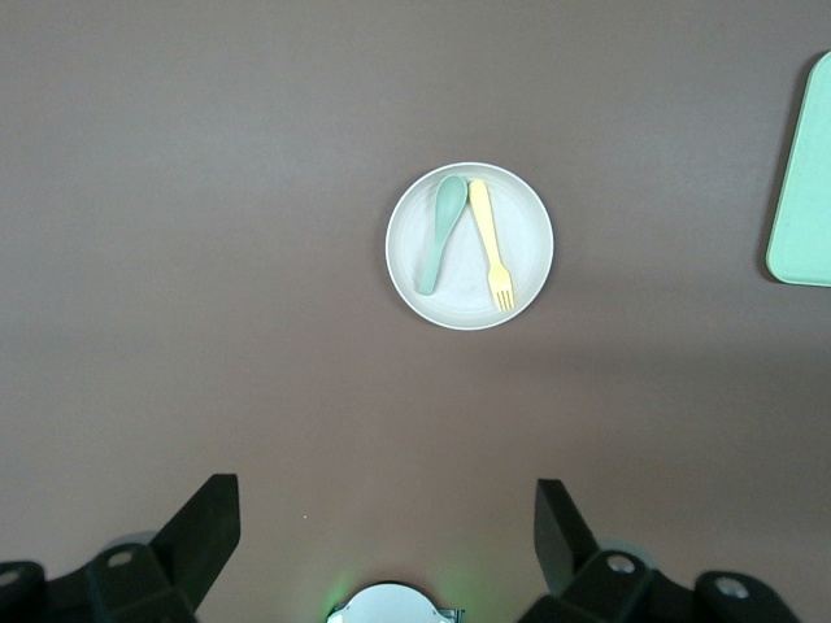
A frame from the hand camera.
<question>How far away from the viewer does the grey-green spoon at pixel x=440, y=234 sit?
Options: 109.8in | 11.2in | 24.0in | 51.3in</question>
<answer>24.0in</answer>
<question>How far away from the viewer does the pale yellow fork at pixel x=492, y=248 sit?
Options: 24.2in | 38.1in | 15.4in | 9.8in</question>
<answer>24.2in</answer>
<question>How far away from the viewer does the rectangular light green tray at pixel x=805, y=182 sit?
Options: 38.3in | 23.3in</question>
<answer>23.3in</answer>
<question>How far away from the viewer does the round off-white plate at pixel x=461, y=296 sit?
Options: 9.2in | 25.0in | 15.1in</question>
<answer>25.0in</answer>
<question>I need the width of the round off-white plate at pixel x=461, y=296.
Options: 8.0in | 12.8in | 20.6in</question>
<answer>8.0in</answer>
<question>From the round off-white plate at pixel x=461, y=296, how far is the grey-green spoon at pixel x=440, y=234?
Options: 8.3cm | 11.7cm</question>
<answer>8.3cm</answer>
